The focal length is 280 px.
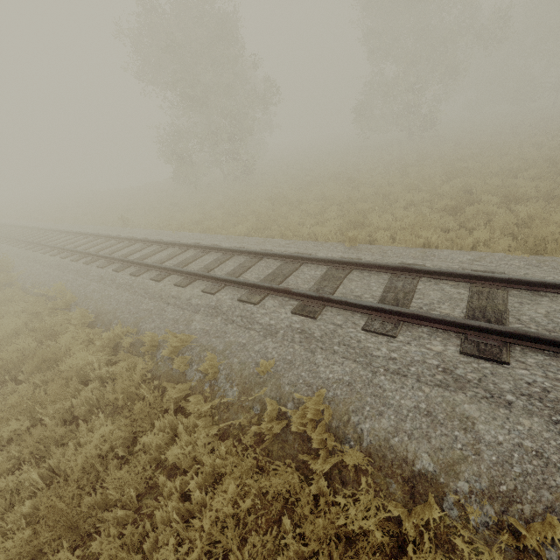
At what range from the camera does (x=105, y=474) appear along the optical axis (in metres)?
3.81

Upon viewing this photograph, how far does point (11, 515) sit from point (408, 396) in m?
5.04

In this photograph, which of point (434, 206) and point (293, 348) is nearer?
point (293, 348)

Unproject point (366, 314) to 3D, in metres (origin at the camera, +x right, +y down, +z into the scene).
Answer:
(1.54, 0.62, 5.00)

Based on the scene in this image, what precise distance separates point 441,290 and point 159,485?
5.42m

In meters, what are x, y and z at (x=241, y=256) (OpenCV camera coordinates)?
(-1.16, -0.69, 8.37)

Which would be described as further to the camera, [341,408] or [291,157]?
[291,157]

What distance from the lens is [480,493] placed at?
2.77 m

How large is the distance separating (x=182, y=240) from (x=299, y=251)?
5270 millimetres

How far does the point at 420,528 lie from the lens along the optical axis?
101 inches

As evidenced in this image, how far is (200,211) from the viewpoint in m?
15.7

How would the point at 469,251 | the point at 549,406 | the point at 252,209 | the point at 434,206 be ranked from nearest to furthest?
the point at 549,406, the point at 469,251, the point at 434,206, the point at 252,209

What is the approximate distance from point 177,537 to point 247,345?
2628 millimetres

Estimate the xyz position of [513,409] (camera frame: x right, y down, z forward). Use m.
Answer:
(2.72, 1.52, 3.27)

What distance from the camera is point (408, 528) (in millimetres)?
2631

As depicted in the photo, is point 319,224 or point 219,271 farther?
point 319,224

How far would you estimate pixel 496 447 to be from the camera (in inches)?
116

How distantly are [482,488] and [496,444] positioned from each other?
0.48m

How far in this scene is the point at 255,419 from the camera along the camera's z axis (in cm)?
395

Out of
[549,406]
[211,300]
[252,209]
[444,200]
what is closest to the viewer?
[549,406]

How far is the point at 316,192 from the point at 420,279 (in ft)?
35.4

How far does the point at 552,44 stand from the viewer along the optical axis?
28.6 m

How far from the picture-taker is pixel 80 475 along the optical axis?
3672mm
